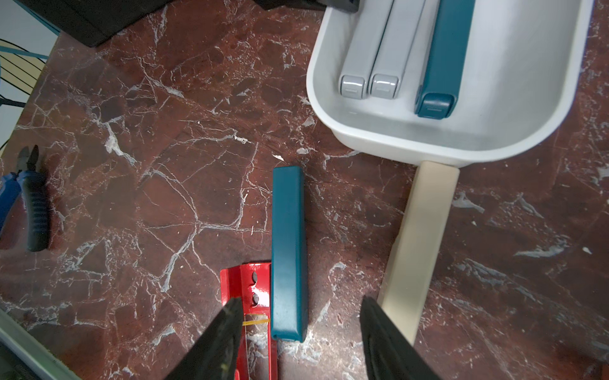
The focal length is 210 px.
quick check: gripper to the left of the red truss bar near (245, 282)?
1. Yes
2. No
2.
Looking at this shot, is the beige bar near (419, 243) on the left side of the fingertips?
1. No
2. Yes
1.
